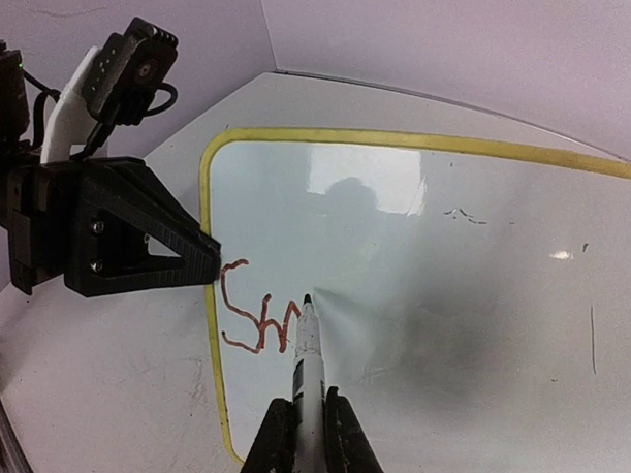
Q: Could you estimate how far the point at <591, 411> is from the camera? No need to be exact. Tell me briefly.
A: 0.11 metres.
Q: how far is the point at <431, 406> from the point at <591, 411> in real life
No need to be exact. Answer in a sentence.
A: I'd say 0.08 metres.
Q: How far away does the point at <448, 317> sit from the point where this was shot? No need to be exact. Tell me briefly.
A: Depth: 0.13 metres.
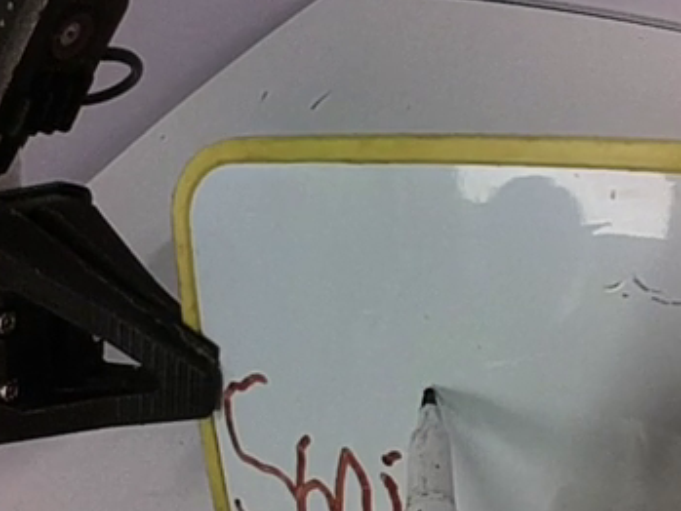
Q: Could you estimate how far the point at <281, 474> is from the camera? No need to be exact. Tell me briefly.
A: 0.17 metres.
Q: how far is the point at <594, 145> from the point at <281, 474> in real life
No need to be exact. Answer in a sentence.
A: I'd say 0.12 metres.
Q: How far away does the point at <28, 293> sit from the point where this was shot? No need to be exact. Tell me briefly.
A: Depth: 0.17 metres.
